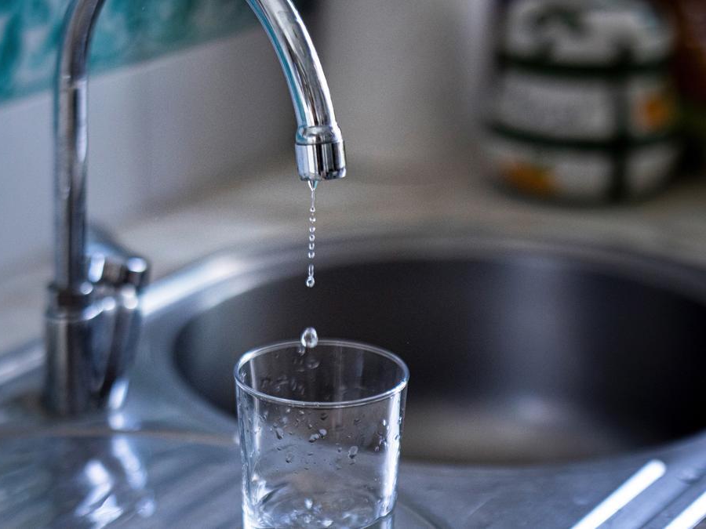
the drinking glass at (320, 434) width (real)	69 millimetres
